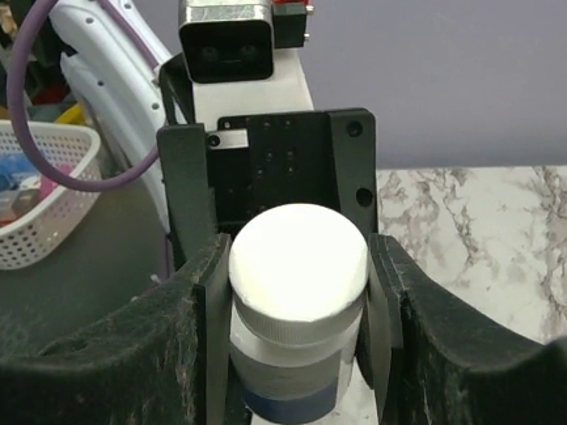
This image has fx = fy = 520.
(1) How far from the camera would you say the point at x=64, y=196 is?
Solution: I'd estimate 69.3 centimeters.
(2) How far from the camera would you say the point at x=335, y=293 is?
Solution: I'd estimate 13.4 centimeters.
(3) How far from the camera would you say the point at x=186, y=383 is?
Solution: I'd estimate 8.3 centimeters.
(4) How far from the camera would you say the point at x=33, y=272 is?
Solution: I'd estimate 69.5 centimeters.
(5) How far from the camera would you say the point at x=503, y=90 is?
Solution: I'd estimate 67.1 centimeters.
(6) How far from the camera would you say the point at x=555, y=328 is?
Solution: I'd estimate 50.9 centimeters.
